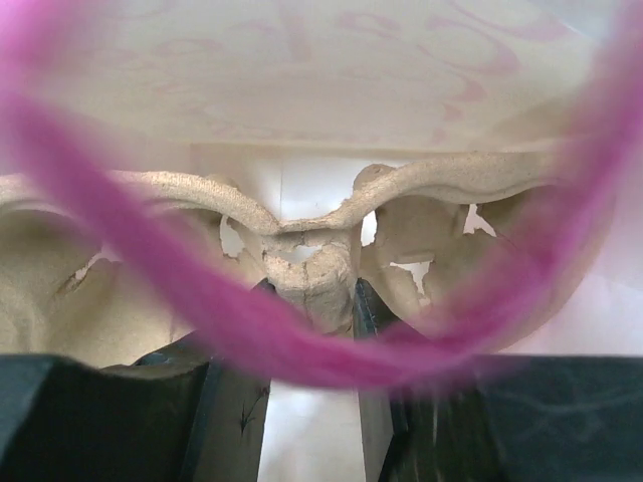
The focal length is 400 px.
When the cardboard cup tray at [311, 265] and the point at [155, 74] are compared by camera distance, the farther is the point at [155, 74].
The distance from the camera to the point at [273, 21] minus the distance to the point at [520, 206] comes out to 10.0 centimeters.
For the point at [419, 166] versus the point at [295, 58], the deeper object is the point at [295, 58].
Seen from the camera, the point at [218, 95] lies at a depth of 26.4 centimeters.
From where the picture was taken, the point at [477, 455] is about 3.0 centimeters away.
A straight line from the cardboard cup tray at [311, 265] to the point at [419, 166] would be 4.6 centimeters long.
